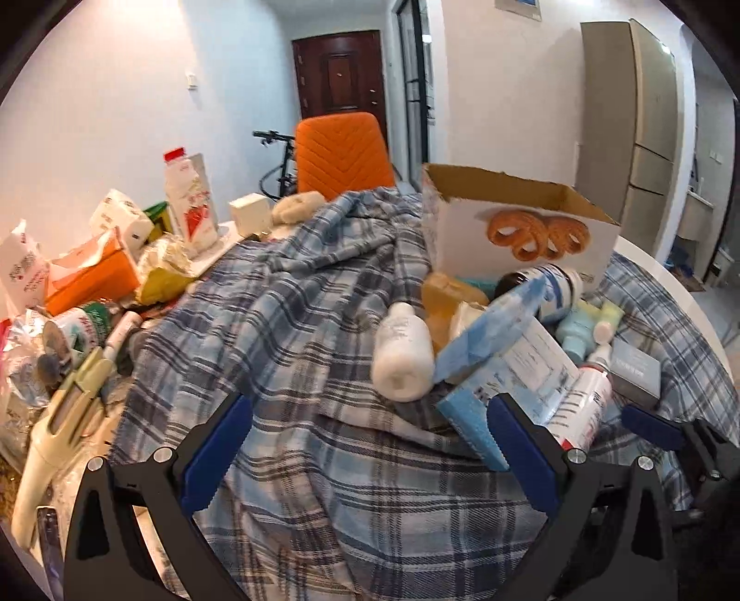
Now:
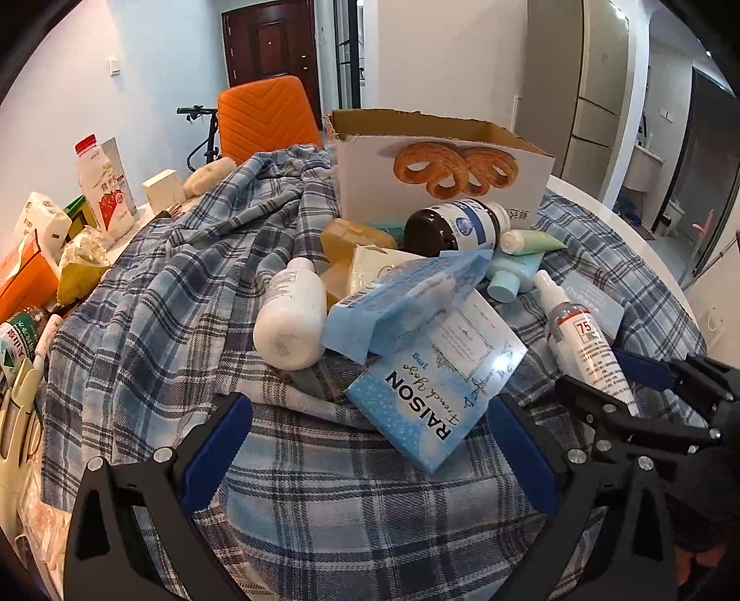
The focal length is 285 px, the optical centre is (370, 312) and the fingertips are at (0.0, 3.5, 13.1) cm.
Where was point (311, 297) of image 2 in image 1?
[423, 341]
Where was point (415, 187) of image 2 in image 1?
[502, 248]
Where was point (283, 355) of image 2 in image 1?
[396, 389]
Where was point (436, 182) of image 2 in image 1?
[521, 246]
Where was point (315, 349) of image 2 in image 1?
[425, 385]
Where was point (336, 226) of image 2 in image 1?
[435, 279]
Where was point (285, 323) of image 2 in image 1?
[403, 362]
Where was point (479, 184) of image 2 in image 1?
[556, 249]
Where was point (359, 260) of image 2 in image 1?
[464, 316]
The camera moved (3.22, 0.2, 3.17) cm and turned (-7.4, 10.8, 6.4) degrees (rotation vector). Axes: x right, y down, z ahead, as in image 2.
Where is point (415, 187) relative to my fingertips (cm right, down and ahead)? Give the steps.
Same point in image 1: (502, 248)
Lens distortion: too large to triangulate
Depth ≈ 22.0 cm
Right of the camera ≈ 3.8 cm
Down from the camera ≈ -10.5 cm
From the fingertips = (right, down, depth) - fingertips = (3.8, -10.5, 22.0) - (0.0, 3.5, 13.1) = (3.8, -14.0, 8.9) cm
Between the fingers? no
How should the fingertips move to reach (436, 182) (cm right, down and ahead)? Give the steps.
Same point in image 1: (521, 246)
Lens distortion: too large to triangulate
Depth ≈ 21.9 cm
Right of the camera ≈ 5.7 cm
Down from the camera ≈ -11.0 cm
From the fingertips = (right, down, depth) - fingertips = (5.7, -11.0, 21.9) - (0.0, 3.5, 13.1) = (5.7, -14.5, 8.8) cm
Between the fingers? no
